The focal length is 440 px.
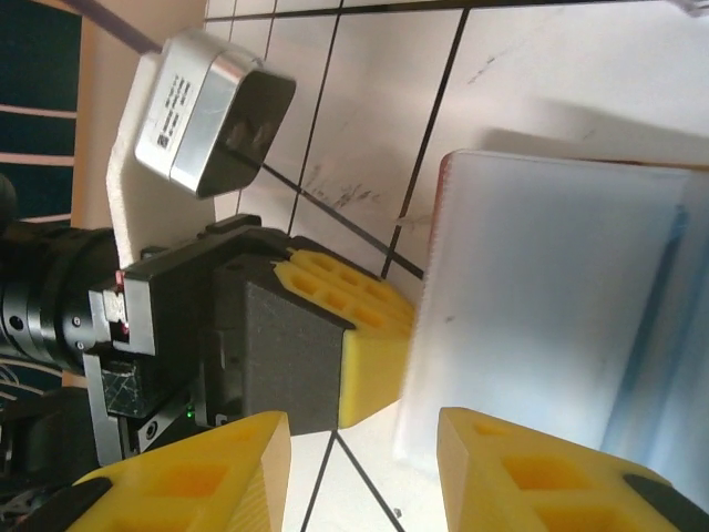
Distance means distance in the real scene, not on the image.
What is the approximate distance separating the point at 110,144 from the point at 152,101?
0.486 metres

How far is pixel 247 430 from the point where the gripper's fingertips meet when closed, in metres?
0.026

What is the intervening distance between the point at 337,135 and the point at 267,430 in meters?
0.185

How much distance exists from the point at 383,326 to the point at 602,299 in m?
0.065

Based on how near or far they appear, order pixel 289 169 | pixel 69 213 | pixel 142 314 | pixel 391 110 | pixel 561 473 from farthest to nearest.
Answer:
pixel 69 213 → pixel 289 169 → pixel 391 110 → pixel 142 314 → pixel 561 473

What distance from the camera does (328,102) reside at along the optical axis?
9.55 inches

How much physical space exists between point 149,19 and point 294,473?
0.507 metres

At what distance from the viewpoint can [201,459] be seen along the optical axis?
70 millimetres

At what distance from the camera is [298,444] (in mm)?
257

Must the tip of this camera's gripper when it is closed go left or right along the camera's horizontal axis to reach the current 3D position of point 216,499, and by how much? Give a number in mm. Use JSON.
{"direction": "left", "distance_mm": 21}

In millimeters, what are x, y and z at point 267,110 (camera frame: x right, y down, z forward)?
(-28, -52, 142)

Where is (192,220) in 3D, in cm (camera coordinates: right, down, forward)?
(-6.0, -1.9, 16.3)

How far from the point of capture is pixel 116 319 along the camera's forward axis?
5.00 inches

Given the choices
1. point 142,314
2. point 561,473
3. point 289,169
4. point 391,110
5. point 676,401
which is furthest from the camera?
point 289,169

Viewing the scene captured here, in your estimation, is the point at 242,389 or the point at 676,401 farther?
the point at 242,389

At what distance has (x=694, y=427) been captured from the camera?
9.4 cm

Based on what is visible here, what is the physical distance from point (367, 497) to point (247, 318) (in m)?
0.116

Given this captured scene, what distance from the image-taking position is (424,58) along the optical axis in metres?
0.178

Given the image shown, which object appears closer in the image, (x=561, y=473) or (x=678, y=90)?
(x=561, y=473)

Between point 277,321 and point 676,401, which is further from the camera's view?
point 277,321

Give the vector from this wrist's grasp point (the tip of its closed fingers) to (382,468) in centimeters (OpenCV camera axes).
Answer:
(1.1, 5.3, 9.9)

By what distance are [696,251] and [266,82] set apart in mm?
120

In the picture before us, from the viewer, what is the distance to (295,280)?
149mm

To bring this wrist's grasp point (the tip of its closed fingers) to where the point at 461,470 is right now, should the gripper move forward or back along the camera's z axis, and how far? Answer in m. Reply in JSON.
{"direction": "back", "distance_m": 0.018}

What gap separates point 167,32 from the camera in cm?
50.2

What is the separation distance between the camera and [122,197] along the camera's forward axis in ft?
0.432

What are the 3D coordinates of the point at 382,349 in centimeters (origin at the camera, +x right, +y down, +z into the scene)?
(0.9, 2.5, 13.8)
